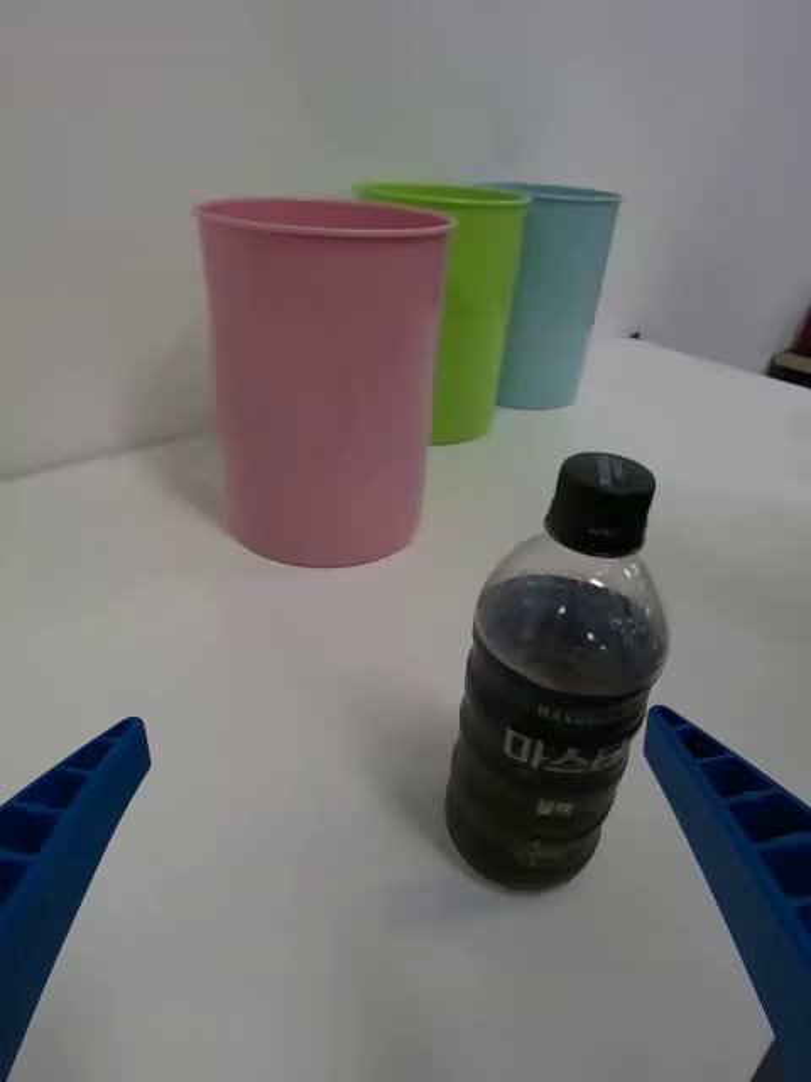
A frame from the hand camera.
Set the gripper width for the bottle: how wide is it? (in cm) Number only.
6.4
camera to the bottle distance pls
(in cm) Number only.
21.7
